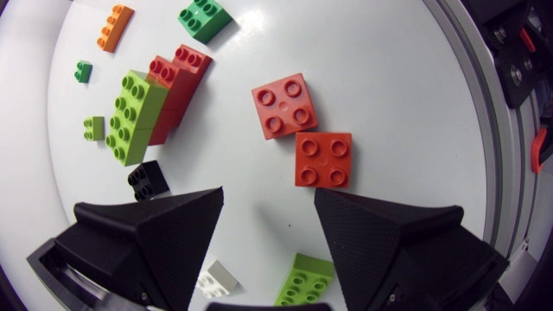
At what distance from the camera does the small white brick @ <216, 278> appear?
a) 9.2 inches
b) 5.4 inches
b
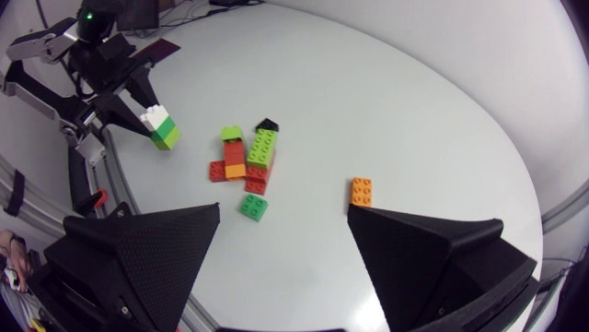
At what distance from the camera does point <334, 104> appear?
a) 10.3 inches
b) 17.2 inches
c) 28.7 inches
b
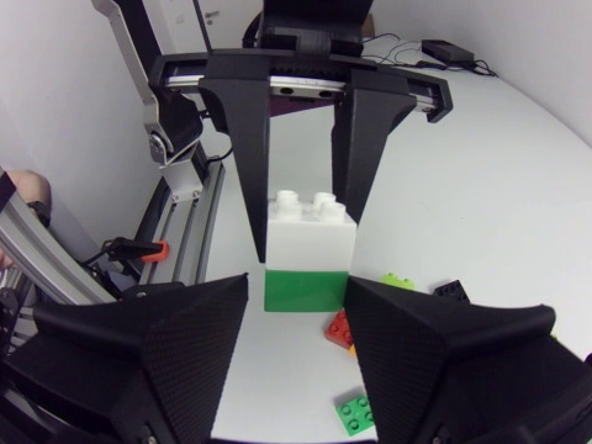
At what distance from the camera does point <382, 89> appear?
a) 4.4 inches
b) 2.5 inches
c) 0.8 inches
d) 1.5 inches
a
